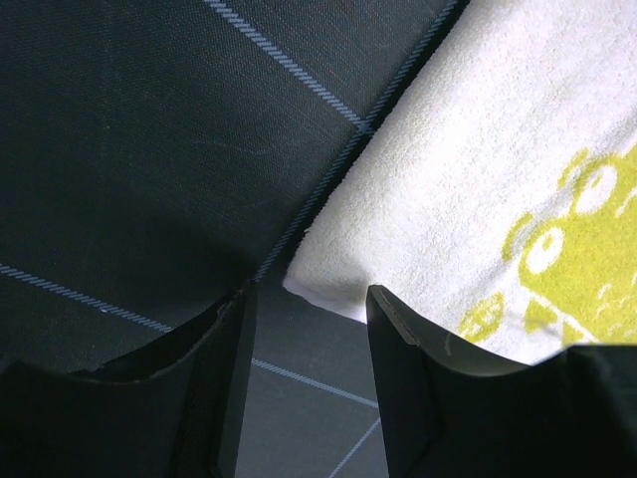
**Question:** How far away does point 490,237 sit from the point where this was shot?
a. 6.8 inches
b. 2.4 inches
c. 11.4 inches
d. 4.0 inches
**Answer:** a. 6.8 inches

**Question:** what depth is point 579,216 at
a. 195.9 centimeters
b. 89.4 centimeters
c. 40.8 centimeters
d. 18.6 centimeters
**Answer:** d. 18.6 centimeters

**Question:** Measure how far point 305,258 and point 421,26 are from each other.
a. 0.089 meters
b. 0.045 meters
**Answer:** a. 0.089 meters

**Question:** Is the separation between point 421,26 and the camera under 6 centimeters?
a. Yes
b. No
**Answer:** b. No

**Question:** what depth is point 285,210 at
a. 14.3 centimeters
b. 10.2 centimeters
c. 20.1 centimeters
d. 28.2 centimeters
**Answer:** a. 14.3 centimeters

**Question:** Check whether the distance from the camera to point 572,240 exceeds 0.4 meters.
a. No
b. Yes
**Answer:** a. No

